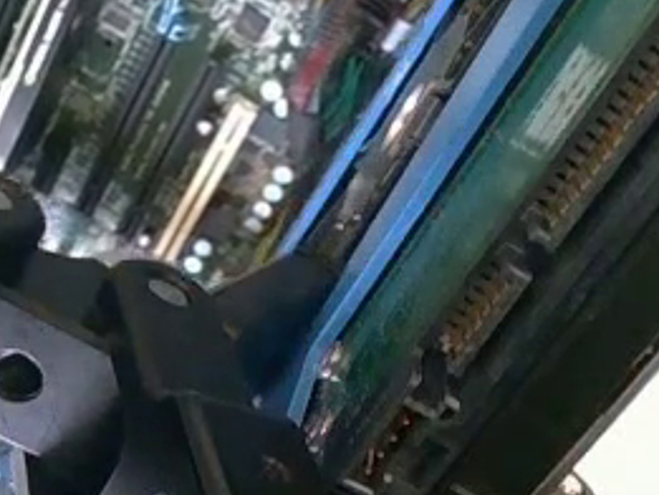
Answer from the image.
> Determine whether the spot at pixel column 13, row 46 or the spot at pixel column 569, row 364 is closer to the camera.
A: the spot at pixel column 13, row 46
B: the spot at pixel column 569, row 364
B
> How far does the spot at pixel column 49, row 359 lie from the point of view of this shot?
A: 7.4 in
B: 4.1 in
B
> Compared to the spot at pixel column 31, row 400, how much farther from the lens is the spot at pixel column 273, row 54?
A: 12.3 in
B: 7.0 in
A
